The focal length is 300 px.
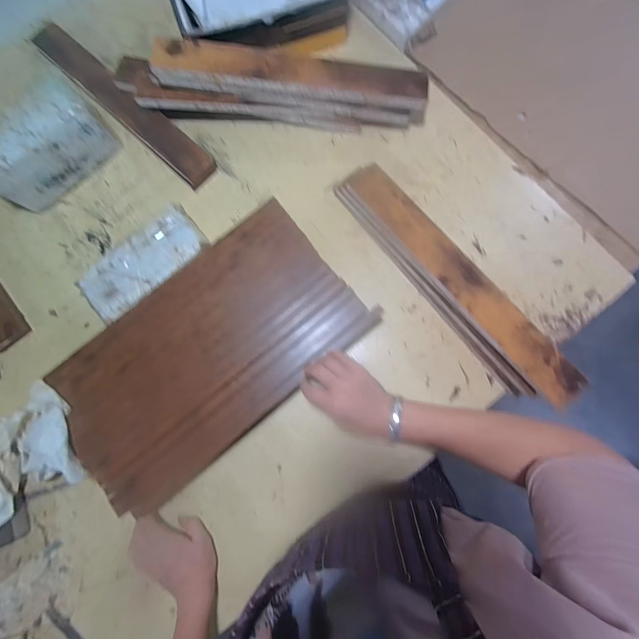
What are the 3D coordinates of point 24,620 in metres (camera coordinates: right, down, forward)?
(-0.458, 0.468, 0.469)

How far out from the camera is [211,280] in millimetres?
478

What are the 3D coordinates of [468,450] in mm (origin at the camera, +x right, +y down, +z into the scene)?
(169, 149, 343)

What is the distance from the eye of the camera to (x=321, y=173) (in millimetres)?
574

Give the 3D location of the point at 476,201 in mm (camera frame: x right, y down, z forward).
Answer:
(287, -215, 551)

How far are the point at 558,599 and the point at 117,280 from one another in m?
0.594

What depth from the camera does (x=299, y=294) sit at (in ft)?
1.558

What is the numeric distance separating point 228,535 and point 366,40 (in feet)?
3.124

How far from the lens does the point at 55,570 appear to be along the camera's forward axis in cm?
47.6

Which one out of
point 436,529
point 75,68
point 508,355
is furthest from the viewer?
point 75,68

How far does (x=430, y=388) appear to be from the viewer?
499 millimetres

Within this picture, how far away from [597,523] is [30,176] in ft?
2.753

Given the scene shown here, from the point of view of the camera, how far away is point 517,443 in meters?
0.328

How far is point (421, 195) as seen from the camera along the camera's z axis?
560 millimetres

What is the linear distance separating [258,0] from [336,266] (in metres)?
0.487

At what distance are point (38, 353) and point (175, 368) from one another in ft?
0.938

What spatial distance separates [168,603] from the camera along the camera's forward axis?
0.476 m

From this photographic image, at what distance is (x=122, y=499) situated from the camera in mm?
426

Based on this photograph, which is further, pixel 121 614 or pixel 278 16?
pixel 278 16

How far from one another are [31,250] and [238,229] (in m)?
0.402

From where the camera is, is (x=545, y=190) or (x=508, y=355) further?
(x=545, y=190)

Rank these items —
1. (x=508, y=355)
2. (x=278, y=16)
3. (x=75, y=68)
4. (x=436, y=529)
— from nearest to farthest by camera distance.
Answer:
(x=436, y=529) → (x=508, y=355) → (x=278, y=16) → (x=75, y=68)
